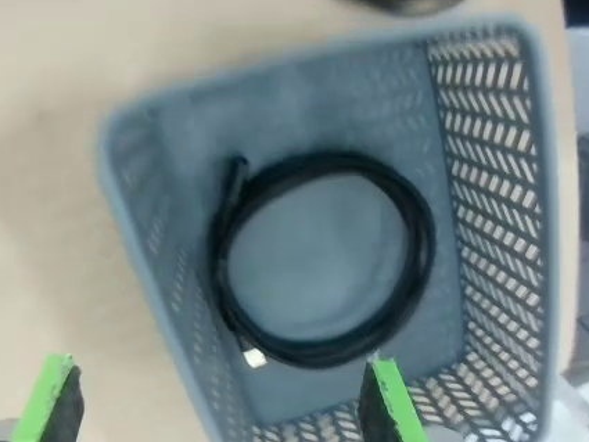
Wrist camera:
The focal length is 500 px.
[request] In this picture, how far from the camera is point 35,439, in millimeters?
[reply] 91mm.
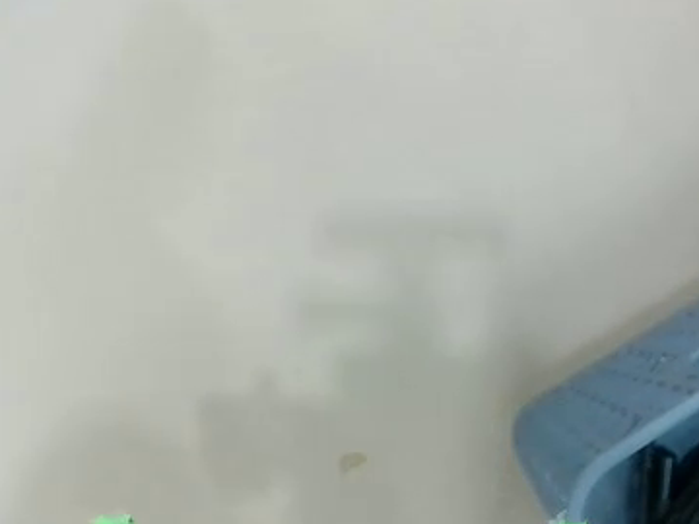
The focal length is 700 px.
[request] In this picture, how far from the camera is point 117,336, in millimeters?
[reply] 309mm.
